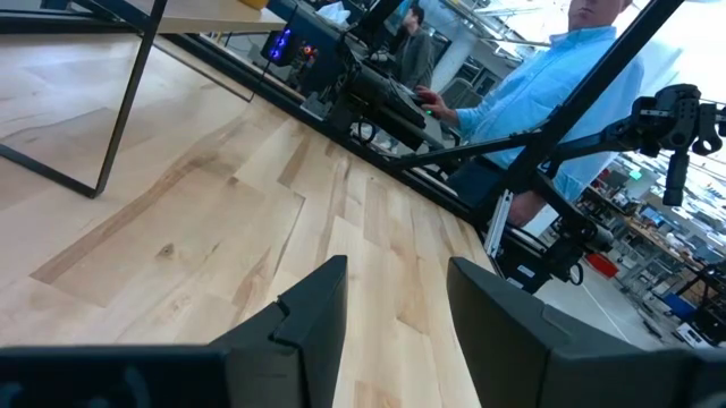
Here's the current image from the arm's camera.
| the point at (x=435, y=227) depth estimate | 642 mm |
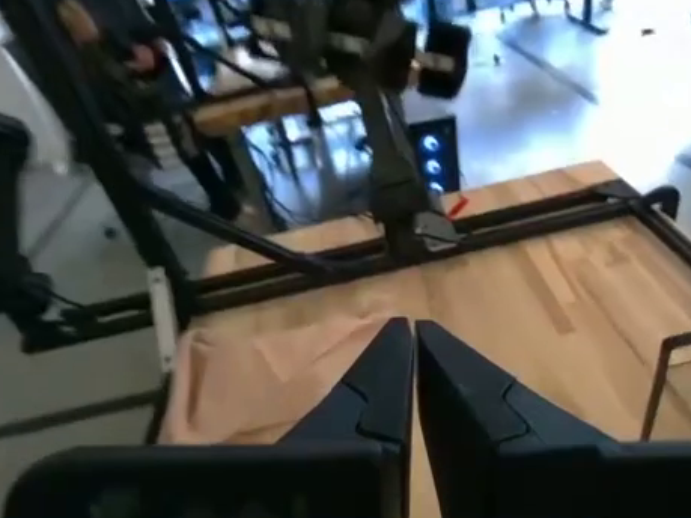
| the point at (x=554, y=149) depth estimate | 2894 mm |
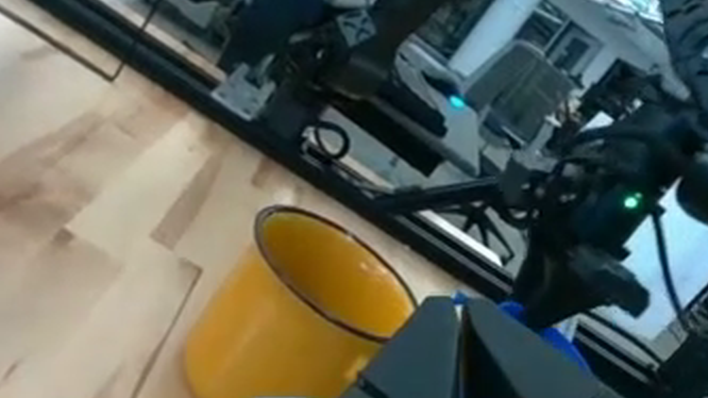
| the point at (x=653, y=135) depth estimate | 478 mm |
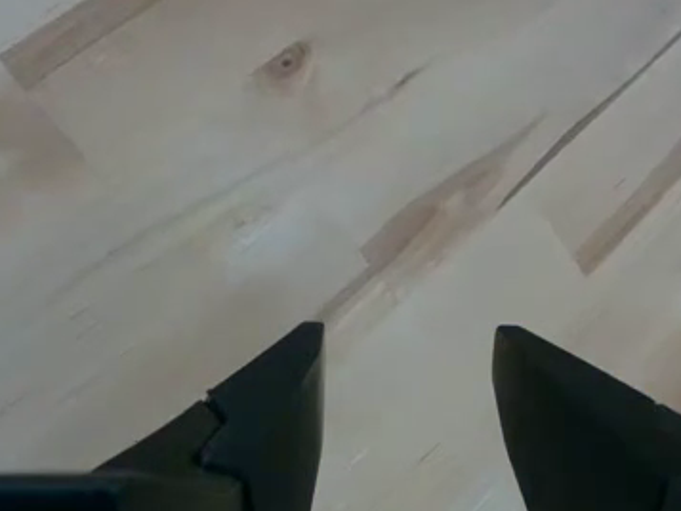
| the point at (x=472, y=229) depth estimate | 221 mm |
